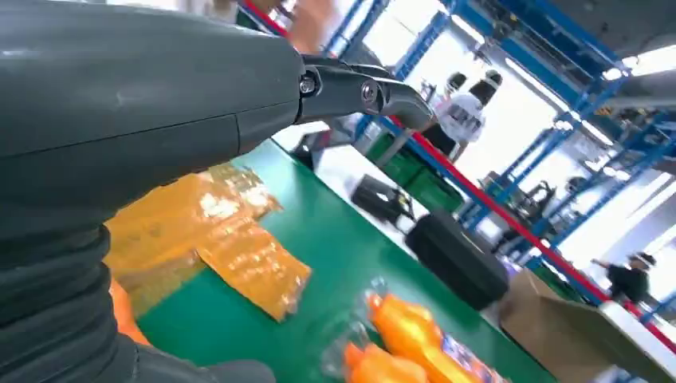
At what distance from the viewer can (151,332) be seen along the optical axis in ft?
0.95

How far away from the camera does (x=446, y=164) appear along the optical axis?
2.32 meters
